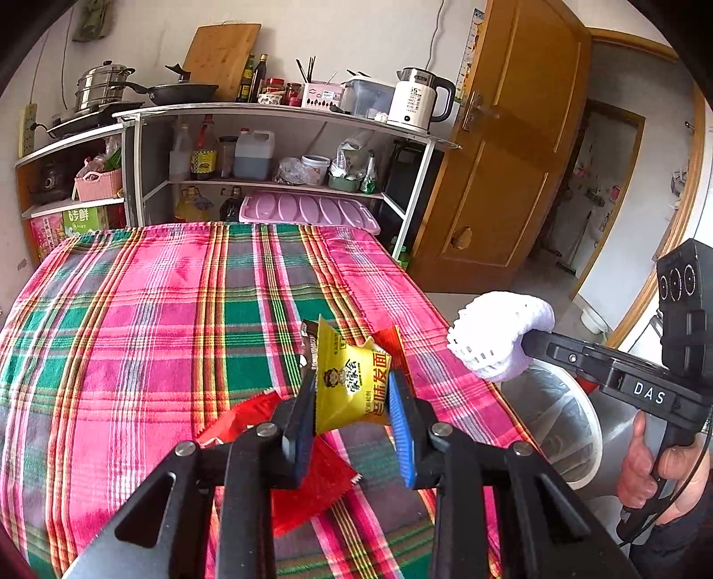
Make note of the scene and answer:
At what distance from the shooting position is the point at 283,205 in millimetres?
1027

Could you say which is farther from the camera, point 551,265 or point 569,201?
point 551,265

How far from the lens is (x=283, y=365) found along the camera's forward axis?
0.739 feet

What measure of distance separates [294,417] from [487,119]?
4.009 ft

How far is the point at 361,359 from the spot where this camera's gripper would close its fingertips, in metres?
0.016

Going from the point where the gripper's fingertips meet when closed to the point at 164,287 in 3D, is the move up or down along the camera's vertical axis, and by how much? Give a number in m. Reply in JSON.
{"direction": "up", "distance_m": 0.055}

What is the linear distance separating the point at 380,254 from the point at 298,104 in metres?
0.876

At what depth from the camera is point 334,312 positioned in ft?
0.962

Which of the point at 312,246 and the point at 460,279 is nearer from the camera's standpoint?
the point at 312,246

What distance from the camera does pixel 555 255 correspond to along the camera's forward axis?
2575 mm

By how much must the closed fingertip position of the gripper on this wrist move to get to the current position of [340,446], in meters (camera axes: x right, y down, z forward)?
(-0.008, 0.066, 0.048)

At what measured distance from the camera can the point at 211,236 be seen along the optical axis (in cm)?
36.5

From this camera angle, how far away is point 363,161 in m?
1.078

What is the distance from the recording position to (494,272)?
1.410 m

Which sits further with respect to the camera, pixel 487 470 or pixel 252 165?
pixel 252 165

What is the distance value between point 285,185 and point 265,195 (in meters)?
0.106

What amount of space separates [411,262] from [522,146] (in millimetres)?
802

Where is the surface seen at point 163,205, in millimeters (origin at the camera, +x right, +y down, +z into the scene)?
(-825, -442, 930)

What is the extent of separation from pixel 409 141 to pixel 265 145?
69.0cm

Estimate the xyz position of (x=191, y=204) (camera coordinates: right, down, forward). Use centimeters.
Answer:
(-72.5, -45.8, 102.2)

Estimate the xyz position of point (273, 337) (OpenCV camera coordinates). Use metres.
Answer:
(-0.073, 0.029, 0.247)

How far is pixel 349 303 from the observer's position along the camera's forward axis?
12.23 inches

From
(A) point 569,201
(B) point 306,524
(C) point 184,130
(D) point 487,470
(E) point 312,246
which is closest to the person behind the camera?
(D) point 487,470

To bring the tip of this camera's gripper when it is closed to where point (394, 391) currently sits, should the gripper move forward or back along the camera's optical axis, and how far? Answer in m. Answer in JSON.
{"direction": "back", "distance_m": 0.025}

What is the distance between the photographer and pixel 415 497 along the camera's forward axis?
0.154 metres

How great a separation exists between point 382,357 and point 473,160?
3.762ft

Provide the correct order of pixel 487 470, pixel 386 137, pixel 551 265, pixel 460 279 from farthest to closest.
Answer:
pixel 551 265
pixel 460 279
pixel 386 137
pixel 487 470
